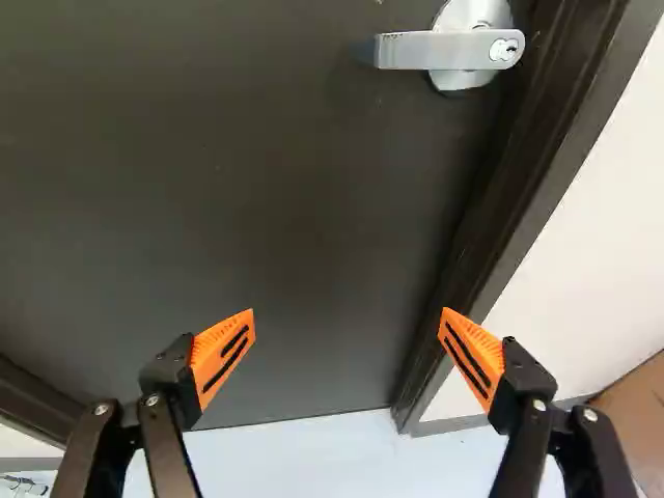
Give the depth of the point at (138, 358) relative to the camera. 21.2 inches
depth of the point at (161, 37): 8.6 inches
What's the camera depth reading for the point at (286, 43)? 9.1 inches
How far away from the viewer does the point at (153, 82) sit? 9.4 inches
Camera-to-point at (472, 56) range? 7.7 inches
